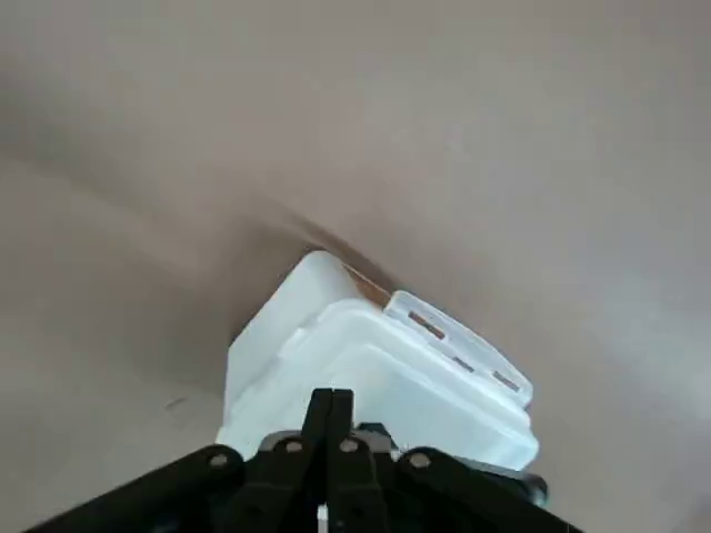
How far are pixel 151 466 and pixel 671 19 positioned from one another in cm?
61.2

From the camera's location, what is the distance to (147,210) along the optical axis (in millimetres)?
314

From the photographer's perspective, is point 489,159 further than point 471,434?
Yes

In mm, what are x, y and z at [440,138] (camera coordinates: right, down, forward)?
(67, -109, 348)

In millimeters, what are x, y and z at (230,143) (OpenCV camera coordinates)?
(-91, -93, 309)

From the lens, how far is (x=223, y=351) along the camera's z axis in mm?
381

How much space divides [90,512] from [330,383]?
175mm

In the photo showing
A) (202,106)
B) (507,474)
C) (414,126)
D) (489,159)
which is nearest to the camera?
(507,474)

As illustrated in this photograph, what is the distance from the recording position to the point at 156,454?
41.0cm

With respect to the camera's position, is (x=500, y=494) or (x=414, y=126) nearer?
(x=500, y=494)

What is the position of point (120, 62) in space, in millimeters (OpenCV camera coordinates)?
(-150, -133, 271)

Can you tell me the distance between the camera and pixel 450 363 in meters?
0.297

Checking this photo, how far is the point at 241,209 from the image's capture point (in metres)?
0.331

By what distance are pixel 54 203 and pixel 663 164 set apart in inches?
20.78

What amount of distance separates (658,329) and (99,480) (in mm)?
643

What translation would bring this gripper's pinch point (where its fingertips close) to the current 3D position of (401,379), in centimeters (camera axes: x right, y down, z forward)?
(3.5, 1.5, 10.9)

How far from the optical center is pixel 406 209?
36.8 cm

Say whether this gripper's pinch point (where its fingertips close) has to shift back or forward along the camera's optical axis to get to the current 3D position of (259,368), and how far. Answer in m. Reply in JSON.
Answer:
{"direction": "forward", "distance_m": 0.134}

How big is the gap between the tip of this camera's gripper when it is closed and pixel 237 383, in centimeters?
17.2

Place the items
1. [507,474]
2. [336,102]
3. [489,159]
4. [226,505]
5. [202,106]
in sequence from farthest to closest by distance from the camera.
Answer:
1. [489,159]
2. [336,102]
3. [202,106]
4. [507,474]
5. [226,505]

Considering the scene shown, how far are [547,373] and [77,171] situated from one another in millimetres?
507

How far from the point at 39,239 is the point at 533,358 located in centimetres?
48.2

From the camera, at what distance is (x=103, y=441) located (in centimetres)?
38.9

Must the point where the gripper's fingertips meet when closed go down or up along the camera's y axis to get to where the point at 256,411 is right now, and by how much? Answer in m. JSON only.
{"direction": "down", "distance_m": 0.038}

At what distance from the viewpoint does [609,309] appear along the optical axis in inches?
19.26

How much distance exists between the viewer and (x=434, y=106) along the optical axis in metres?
0.335

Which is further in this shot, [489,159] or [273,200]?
[489,159]
